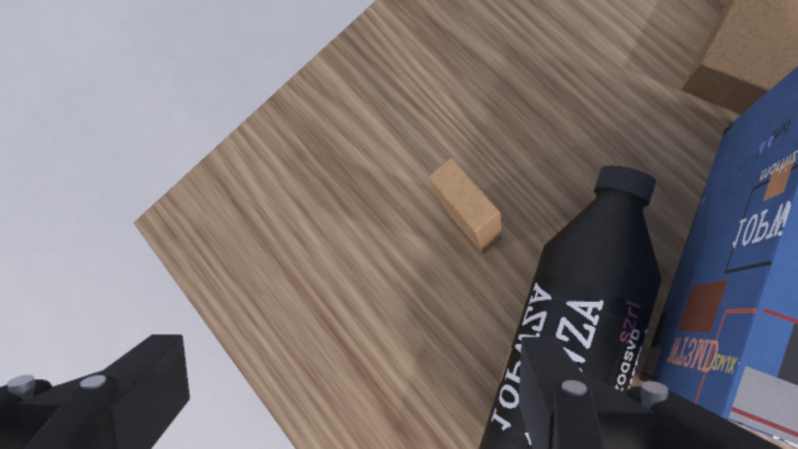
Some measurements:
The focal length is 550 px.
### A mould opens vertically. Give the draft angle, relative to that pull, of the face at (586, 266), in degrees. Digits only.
72

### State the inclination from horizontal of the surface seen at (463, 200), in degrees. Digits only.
0

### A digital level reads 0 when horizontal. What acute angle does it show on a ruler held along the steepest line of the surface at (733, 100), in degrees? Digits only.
90

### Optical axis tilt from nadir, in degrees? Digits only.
15

